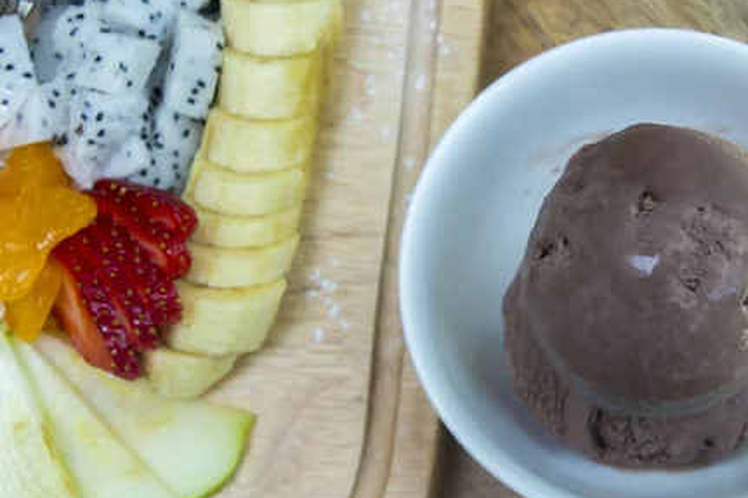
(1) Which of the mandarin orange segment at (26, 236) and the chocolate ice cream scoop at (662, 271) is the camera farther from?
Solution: mandarin orange segment
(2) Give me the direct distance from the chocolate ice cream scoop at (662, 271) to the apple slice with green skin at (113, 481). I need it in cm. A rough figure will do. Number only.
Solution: 16
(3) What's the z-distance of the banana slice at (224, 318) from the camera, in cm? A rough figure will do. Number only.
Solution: 36
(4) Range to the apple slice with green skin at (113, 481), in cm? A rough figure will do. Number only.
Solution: 37
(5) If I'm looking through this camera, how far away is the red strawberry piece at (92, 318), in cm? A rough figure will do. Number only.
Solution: 37
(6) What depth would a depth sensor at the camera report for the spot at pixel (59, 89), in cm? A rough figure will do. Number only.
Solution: 38
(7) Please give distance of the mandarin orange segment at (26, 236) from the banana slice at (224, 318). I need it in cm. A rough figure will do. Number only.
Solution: 5
